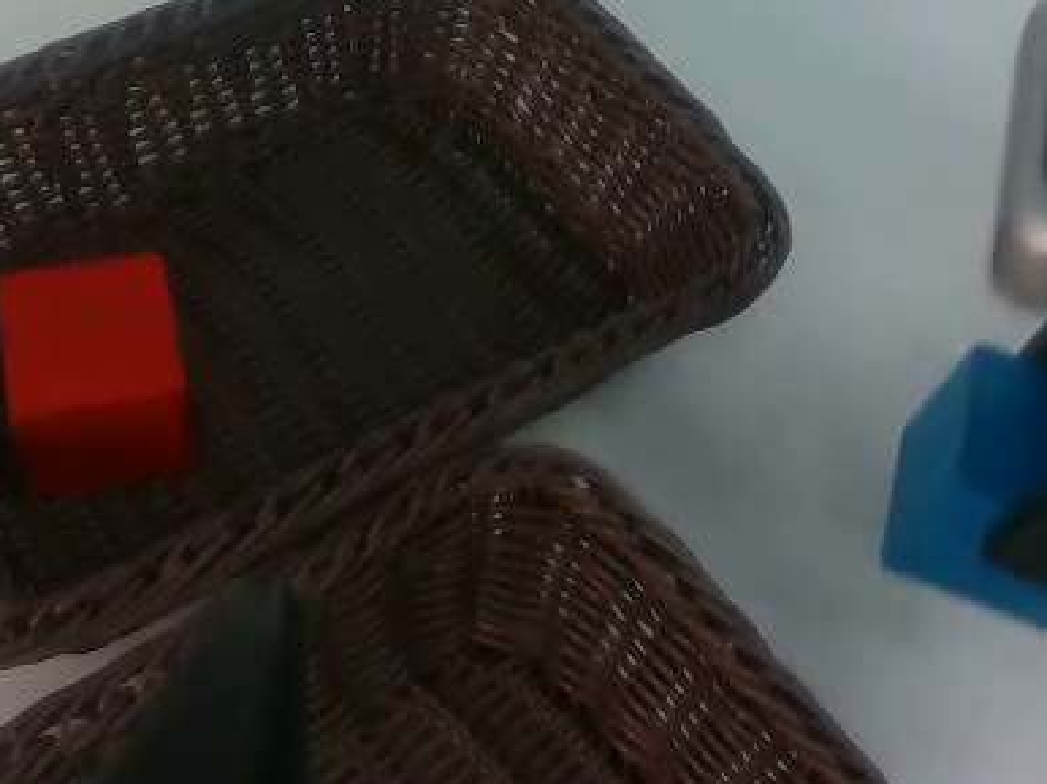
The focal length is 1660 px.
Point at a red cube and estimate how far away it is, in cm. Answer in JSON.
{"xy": [99, 405], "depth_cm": 46.4}
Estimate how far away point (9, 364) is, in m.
0.469
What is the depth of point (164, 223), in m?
0.571
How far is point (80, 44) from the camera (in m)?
0.546
